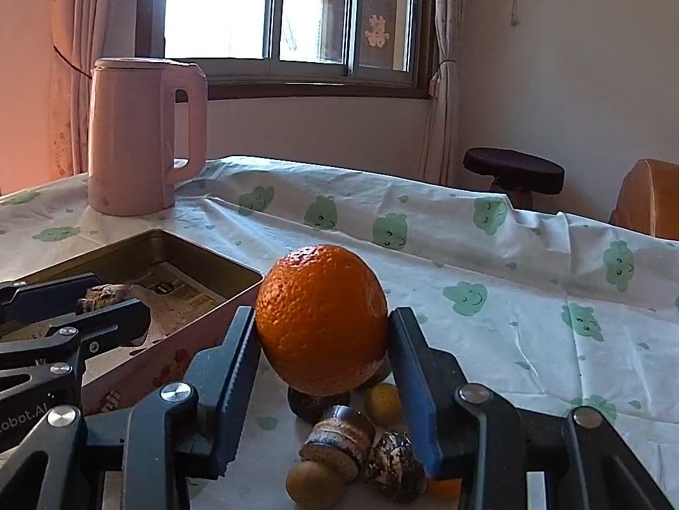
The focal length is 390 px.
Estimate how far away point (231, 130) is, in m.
1.43
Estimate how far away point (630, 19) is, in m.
1.56
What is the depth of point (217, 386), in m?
0.08
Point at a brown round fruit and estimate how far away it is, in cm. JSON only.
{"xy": [314, 486], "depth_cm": 15.4}
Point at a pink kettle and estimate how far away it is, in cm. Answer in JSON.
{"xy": [133, 169], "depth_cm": 48.9}
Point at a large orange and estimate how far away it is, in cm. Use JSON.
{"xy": [321, 304], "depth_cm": 10.1}
